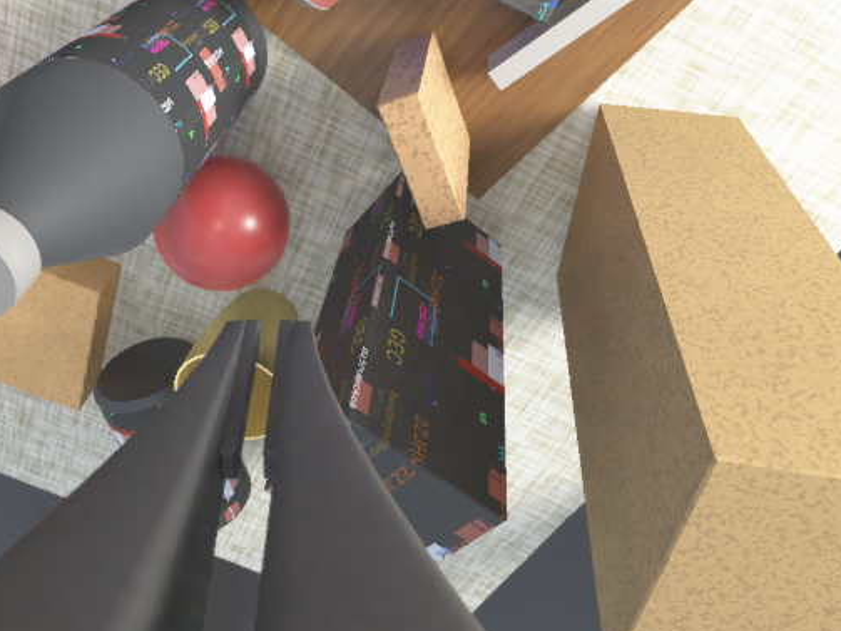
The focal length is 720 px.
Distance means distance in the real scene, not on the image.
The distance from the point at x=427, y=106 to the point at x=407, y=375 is 10.1cm.
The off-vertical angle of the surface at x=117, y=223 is 28°.
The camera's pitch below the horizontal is 52°.
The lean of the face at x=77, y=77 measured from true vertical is 2°.
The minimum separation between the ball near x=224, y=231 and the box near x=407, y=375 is 2.7cm.
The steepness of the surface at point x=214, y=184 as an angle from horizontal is 64°.
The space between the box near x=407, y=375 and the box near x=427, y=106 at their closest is 2.1cm.
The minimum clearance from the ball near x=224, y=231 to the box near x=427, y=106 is 7.5cm.
